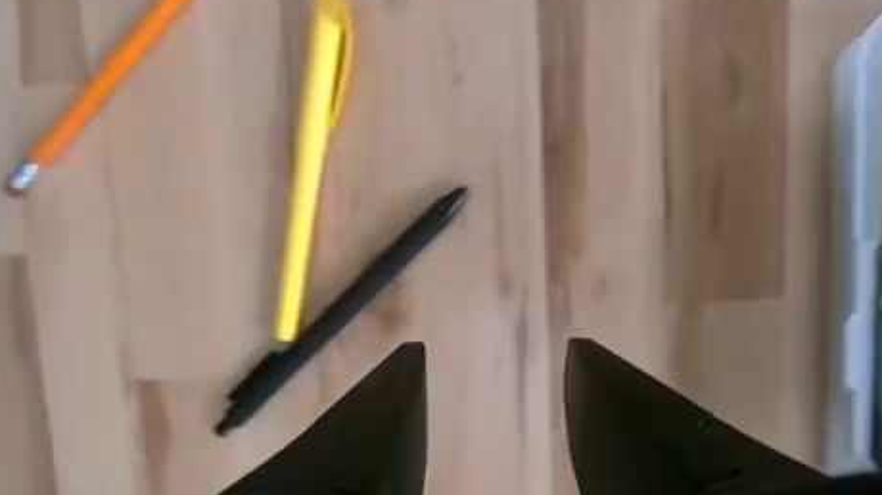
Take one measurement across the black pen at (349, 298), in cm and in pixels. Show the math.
Actual size ≈ 14.4 cm
Edge pixels: (214, 429), (466, 186)
Size in pixels = √((466 - 214)² + (429 - 186)²) = 350 px
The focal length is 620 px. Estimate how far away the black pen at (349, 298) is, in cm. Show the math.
Depth = focal length × actual size / size in pixels = 620 × 14.4 / 350 = 25.5 cm
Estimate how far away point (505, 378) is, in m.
0.247
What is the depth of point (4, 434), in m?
0.279
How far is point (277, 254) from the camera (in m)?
0.252
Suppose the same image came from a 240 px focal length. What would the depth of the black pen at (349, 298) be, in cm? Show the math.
Depth = focal length × actual size / size in pixels = 240 × 14.4 / 350 = 9.9 cm
